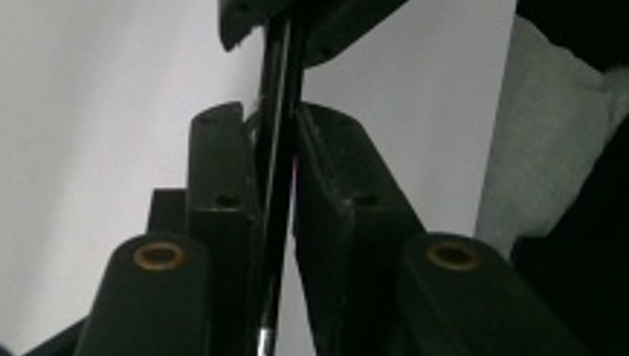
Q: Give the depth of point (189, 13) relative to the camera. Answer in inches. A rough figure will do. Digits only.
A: 7
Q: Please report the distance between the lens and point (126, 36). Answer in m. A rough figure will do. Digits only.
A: 0.18
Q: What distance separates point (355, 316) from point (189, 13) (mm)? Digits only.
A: 127
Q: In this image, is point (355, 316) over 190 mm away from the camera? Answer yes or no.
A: No
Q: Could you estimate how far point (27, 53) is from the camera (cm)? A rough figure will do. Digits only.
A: 17
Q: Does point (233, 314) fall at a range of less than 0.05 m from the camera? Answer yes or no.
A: No
